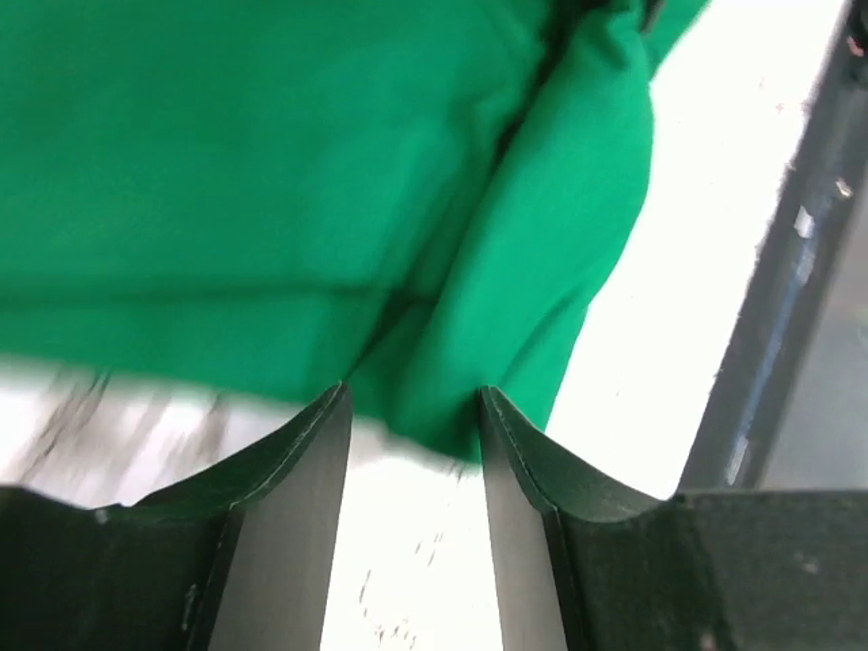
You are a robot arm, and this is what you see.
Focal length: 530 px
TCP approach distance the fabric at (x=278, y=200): 3.9 cm.
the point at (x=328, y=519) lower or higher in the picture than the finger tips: Lower.
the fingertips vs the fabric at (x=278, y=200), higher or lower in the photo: Lower.
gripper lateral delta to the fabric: Left 3.7 cm.
